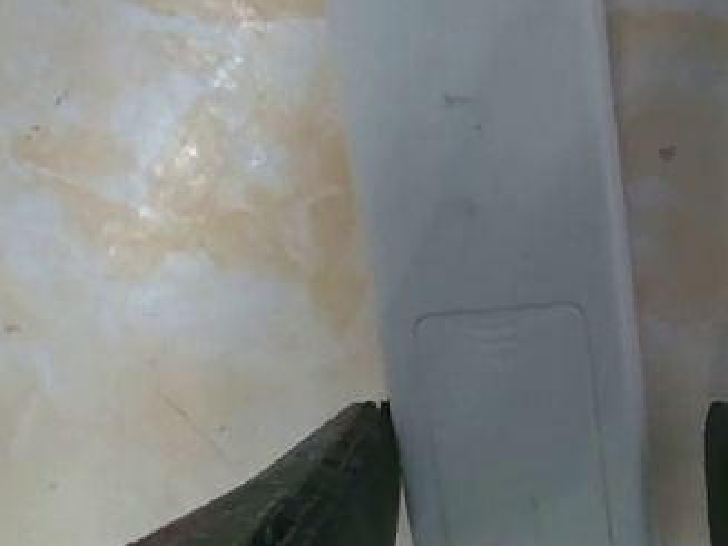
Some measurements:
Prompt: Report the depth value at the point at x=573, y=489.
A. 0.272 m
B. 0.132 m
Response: B. 0.132 m

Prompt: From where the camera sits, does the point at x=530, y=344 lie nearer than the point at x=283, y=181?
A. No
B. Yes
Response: B. Yes

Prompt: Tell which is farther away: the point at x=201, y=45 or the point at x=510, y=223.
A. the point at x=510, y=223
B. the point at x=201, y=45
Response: B. the point at x=201, y=45

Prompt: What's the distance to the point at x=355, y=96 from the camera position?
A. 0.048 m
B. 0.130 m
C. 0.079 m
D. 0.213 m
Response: B. 0.130 m

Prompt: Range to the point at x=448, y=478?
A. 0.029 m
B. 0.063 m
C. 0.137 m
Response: C. 0.137 m

